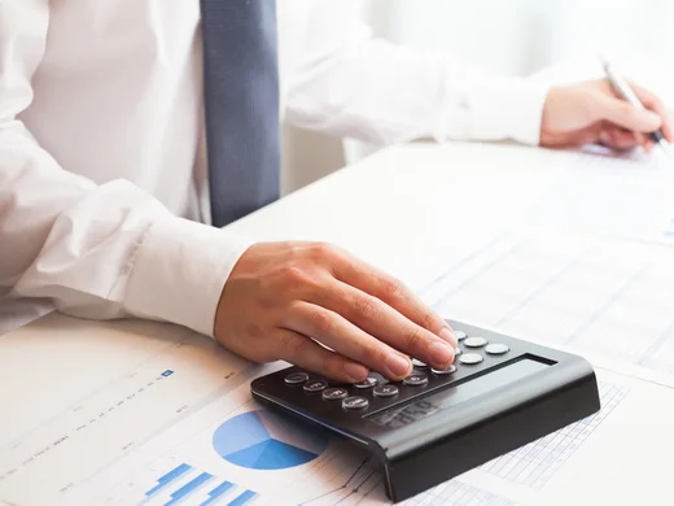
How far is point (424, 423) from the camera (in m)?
0.644
